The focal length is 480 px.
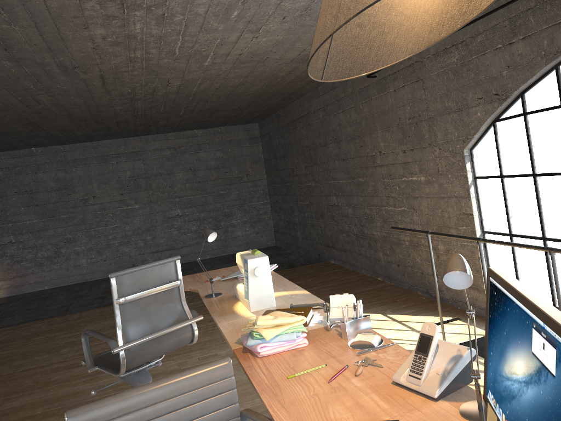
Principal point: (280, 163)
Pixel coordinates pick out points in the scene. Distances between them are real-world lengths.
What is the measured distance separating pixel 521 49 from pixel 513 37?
0.37 ft

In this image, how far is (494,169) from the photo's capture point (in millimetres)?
26394

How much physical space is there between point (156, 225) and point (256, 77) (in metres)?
5.05

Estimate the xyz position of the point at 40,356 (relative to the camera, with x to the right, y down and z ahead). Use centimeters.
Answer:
(-231, 185, 465)

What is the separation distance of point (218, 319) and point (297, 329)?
659 millimetres

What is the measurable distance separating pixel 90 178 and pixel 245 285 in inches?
296

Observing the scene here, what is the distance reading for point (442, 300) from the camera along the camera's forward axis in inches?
177

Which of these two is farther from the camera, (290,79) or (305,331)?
(290,79)

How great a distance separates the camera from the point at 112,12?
2.92 metres

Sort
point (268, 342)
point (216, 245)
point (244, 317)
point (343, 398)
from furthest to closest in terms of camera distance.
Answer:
point (216, 245) > point (244, 317) > point (268, 342) > point (343, 398)

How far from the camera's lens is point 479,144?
27.0m

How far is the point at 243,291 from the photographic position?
2.59 m

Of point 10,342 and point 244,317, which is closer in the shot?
point 244,317

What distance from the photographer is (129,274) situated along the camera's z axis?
2.65m

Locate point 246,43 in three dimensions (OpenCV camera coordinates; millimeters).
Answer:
(-284, -997, 4005)

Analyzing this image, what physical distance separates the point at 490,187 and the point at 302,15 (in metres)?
25.4

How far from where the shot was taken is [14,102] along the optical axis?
494 cm

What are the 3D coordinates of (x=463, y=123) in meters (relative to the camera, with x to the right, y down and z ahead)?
(1.47, -0.33, 3.89)

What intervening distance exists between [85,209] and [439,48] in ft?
24.2

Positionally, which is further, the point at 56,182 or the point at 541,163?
the point at 541,163

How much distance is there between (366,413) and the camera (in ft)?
4.28

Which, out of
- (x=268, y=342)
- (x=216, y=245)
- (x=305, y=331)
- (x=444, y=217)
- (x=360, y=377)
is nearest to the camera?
(x=360, y=377)

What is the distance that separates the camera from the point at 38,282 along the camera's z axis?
29.0ft
